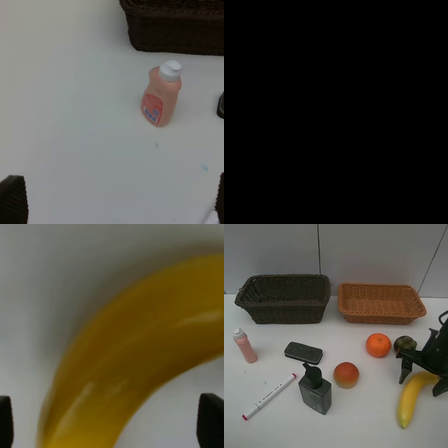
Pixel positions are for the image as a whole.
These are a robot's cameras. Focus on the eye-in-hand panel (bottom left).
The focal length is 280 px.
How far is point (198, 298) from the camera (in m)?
0.091
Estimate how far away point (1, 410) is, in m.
0.107
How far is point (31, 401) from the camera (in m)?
0.151
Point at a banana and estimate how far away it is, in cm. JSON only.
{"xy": [134, 359], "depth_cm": 9.9}
